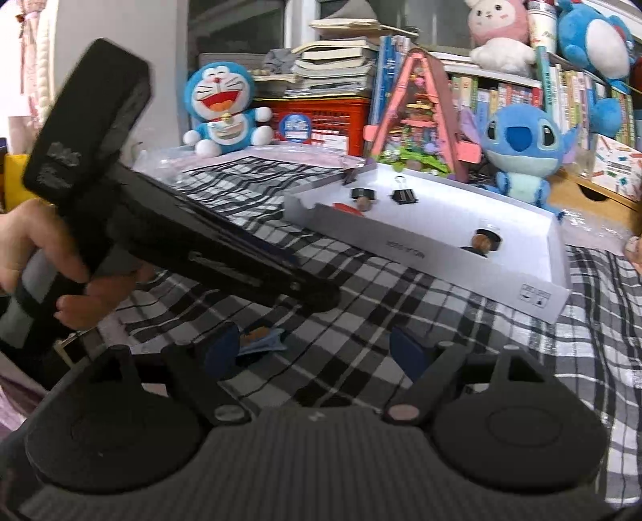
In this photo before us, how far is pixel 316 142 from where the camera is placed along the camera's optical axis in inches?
27.02

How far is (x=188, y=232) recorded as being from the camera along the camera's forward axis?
109 millimetres

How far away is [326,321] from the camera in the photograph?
0.664 ft

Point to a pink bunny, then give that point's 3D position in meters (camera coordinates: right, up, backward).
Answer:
(500,29), at (0.396, 0.488, -0.413)

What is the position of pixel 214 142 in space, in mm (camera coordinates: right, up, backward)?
(-247, 272, -661)

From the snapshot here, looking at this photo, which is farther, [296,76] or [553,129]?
[296,76]

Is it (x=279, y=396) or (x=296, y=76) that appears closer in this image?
(x=279, y=396)

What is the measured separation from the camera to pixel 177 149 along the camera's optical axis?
2.144 ft

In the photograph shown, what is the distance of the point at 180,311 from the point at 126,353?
0.458 ft

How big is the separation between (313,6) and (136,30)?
1.937ft

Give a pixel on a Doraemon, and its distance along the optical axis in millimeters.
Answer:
(223, 110), 627 millimeters

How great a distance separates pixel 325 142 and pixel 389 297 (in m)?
0.539

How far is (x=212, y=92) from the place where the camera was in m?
0.590

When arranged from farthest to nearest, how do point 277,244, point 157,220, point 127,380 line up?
1. point 277,244
2. point 157,220
3. point 127,380

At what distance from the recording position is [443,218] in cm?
35.4

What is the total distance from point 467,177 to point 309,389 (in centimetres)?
48.8

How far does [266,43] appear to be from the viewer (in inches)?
30.00

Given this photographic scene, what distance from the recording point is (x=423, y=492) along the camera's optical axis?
0.111ft

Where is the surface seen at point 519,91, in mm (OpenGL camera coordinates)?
(394, 318, -416)
